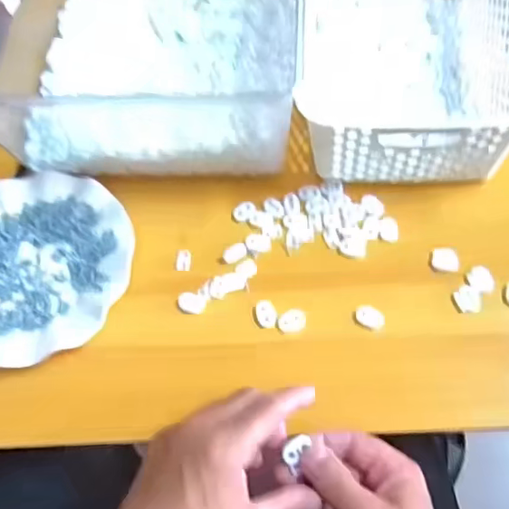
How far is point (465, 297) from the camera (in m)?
0.47
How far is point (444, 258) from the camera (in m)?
0.48
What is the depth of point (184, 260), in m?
0.50
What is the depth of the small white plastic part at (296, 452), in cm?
37.7
